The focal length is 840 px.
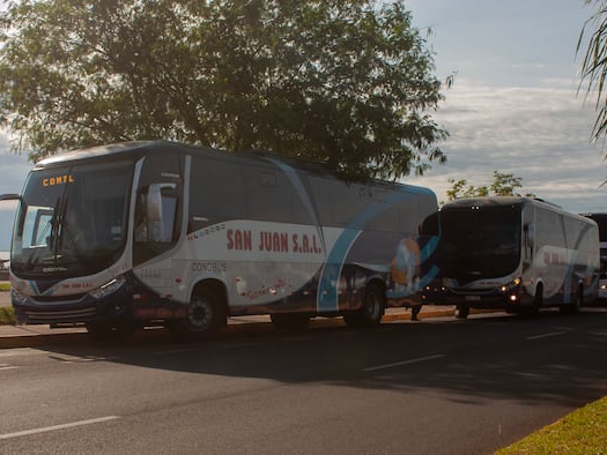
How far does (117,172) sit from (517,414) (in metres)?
8.96

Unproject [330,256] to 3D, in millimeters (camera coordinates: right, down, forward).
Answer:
(634, 704, 20136)

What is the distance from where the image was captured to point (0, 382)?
989cm

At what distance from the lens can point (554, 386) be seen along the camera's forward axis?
10.6 m

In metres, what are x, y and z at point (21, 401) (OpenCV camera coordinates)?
(-2.87, 1.77, 8.53)

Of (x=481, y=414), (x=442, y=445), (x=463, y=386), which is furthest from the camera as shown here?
(x=463, y=386)

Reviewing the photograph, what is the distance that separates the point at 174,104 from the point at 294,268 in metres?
5.23

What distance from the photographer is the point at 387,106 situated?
69.3 ft

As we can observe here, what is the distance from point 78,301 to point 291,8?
30.8ft

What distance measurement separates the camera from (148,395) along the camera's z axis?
357 inches

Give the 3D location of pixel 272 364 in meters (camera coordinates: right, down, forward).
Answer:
(-0.46, 2.02, 12.42)

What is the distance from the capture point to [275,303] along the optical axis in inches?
720

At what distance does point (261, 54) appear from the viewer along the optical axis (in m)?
20.2

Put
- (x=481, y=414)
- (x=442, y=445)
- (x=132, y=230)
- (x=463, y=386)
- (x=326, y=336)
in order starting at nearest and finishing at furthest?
(x=442, y=445) < (x=481, y=414) < (x=463, y=386) < (x=132, y=230) < (x=326, y=336)

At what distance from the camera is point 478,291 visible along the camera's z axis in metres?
25.2

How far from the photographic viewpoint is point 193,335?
15.8m

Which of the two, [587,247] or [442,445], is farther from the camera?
[587,247]

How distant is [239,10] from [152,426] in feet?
45.7

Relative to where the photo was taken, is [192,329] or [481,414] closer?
[481,414]

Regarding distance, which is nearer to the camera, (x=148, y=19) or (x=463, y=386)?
(x=463, y=386)

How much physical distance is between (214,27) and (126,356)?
9.35m

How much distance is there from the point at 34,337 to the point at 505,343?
8929 mm

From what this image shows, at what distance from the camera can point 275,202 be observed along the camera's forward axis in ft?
60.3
